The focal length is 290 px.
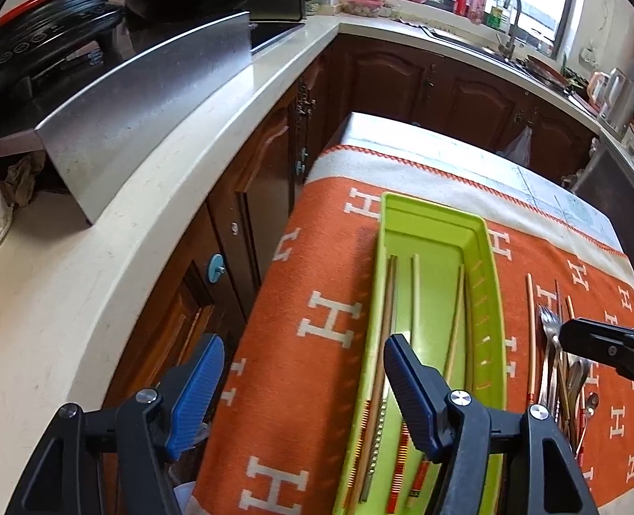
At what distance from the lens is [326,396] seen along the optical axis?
0.207 metres

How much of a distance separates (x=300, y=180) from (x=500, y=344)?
0.621m

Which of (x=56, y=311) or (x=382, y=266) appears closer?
(x=56, y=311)

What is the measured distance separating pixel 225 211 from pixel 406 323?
0.244 meters

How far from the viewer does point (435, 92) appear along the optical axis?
0.818 meters

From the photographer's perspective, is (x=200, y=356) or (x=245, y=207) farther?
(x=245, y=207)

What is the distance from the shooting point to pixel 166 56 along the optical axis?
188 millimetres

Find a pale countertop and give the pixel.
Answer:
[121, 238]

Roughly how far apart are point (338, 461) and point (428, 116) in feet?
3.433

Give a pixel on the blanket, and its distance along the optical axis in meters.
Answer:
(325,285), 0.265 meters

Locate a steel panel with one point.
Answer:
(136,100)

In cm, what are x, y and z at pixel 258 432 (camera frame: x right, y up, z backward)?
(-4.2, -13.0, -18.6)

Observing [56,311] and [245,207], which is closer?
[56,311]

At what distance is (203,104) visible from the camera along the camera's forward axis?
0.900ft

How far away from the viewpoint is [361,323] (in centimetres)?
24.6

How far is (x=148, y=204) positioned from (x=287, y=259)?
148 millimetres

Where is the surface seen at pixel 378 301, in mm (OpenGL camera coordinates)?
(45, -32, -207)

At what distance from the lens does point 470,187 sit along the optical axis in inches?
14.74

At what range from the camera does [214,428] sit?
201mm

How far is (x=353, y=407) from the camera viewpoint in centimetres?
20.3
